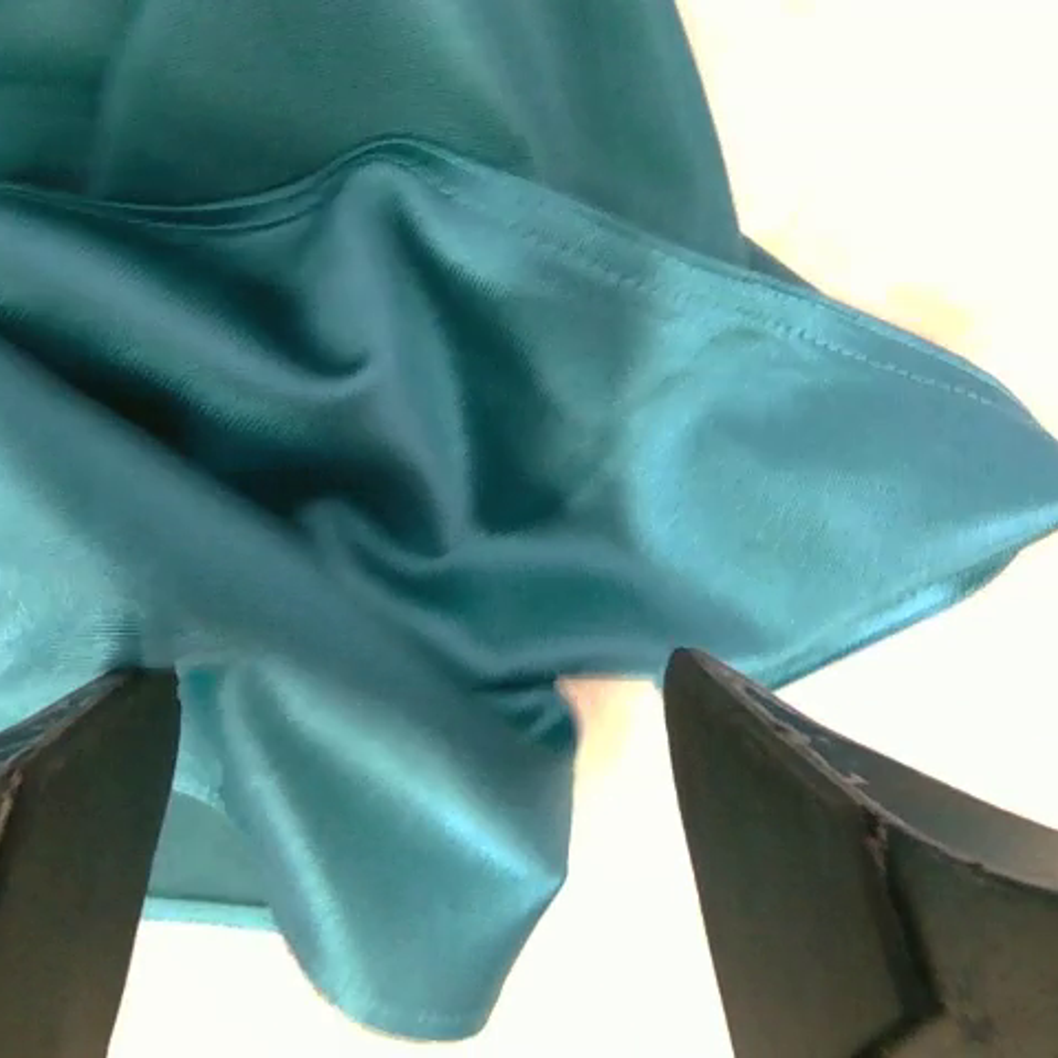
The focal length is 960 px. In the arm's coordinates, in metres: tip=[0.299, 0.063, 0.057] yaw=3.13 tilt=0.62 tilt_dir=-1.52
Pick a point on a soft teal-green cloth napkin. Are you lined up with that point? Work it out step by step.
Soft teal-green cloth napkin: at (221, 340)
Where the gripper would land if it went straight down: (427, 625)
Gap right in the image ≈ -0.031 m
Gap up in the image ≈ 0.050 m
Image right, in the arm's axes = (cos(yaw), sin(yaw)) = (cos(3.13), sin(3.13)) = (-1.000, 0.012)
Image up, in the arm's axes = (-sin(yaw), cos(yaw)) = (-0.012, -1.000)
Move = gap right · image right + gap up · image up = -0.031 · (-1.000, 0.012) + 0.050 · (-0.012, -1.000) = (0.030, -0.050) m
Target = tip + move = (0.299, 0.063) + (0.030, -0.050) = (0.329, 0.013) m
Distance to move = √(0.030² + (-0.050)²) = 0.058 m
Lined up (within 0.02 m)? 0.058 ≥ 0.02, so no
